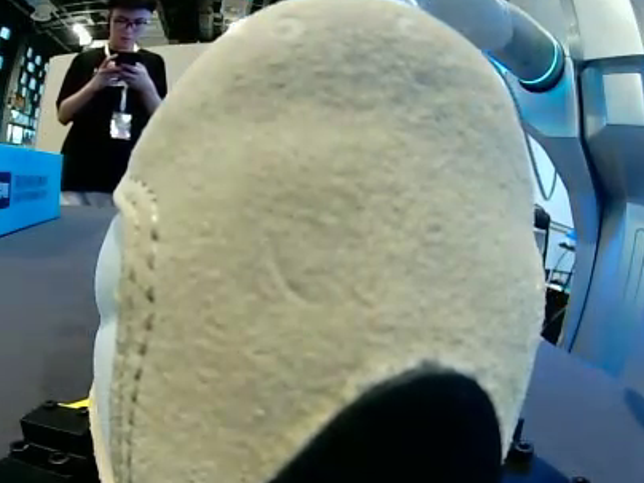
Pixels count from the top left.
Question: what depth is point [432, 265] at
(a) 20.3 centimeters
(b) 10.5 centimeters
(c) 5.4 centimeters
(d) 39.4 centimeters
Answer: c

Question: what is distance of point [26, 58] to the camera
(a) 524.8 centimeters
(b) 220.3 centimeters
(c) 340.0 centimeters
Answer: c

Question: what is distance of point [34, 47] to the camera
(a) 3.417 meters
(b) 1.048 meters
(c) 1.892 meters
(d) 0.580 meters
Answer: a

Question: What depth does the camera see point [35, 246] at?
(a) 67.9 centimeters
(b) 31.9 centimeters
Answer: b

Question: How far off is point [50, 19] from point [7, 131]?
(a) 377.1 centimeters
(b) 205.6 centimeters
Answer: b

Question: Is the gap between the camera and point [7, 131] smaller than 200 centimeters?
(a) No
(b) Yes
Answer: a

